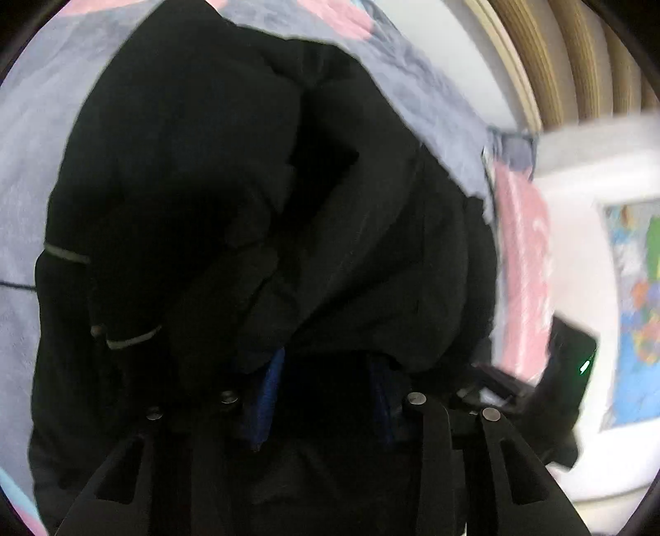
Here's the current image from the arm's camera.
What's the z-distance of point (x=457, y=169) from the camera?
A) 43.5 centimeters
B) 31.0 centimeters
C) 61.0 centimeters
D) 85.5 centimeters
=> A
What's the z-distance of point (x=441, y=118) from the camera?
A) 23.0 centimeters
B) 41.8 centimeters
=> B
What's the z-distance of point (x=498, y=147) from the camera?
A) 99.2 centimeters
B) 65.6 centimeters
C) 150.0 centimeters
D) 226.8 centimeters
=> B
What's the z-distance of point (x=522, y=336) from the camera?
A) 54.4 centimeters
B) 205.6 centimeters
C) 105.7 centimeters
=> A
